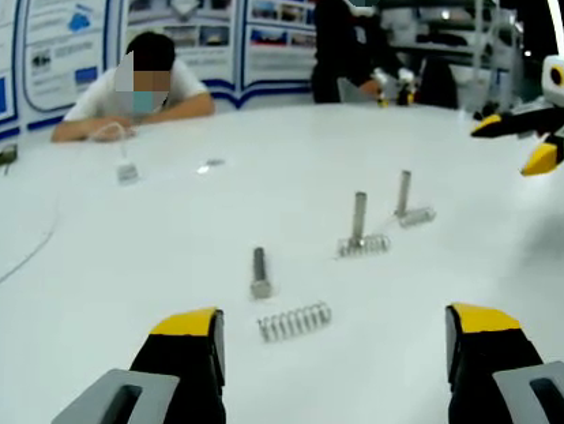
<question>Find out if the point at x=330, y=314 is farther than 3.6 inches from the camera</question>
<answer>Yes</answer>
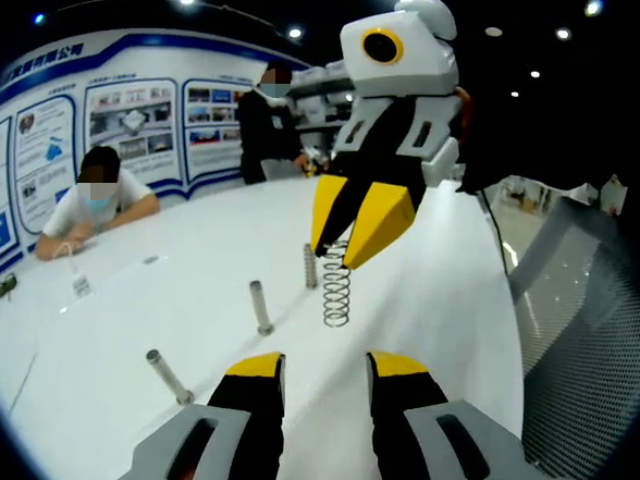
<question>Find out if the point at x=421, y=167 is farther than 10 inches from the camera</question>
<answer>No</answer>
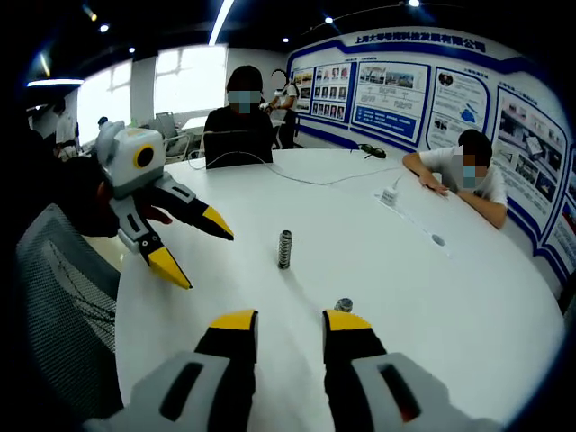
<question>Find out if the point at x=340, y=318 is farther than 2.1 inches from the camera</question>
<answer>Yes</answer>
